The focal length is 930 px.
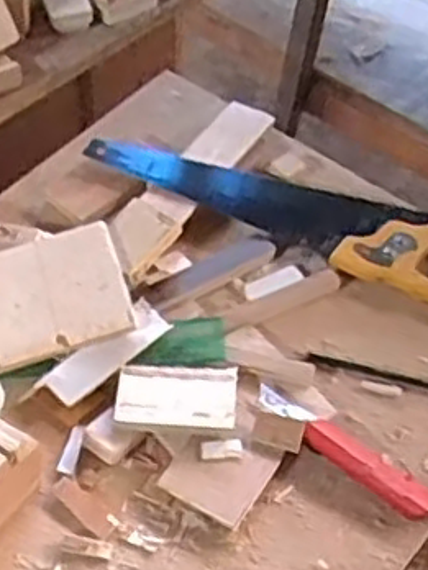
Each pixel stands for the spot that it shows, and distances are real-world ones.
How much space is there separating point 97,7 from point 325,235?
1.268ft

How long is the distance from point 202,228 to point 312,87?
3.368 feet

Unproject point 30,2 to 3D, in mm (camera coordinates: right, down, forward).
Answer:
(-207, -313, 1097)

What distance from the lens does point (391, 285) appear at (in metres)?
0.874

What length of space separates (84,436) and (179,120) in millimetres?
415

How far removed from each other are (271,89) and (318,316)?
144.3cm

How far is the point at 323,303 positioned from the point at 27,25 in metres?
0.455

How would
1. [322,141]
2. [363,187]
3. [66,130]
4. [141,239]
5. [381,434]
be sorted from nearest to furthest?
[381,434], [141,239], [363,187], [66,130], [322,141]

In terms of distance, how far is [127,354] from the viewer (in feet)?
2.593

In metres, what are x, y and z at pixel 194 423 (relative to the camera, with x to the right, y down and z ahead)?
(-0.016, 0.113, 0.751)

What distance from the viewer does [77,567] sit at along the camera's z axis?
68.9 cm

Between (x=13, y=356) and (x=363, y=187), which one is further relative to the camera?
(x=363, y=187)

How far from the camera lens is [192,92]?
1.043m

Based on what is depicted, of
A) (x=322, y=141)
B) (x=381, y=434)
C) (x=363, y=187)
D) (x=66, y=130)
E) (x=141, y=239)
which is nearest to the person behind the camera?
(x=381, y=434)

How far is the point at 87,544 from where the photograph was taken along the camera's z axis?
0.699m

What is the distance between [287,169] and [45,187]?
24.4cm

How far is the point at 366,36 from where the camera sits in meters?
2.357

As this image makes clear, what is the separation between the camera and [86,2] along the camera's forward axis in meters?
1.082

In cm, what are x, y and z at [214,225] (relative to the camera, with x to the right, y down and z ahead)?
(0.0, -5.6, 91.4)

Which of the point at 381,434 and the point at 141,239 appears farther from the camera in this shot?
the point at 141,239

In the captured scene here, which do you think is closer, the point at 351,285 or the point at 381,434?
the point at 381,434

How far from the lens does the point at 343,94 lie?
73.80 inches

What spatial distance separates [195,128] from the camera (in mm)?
1032
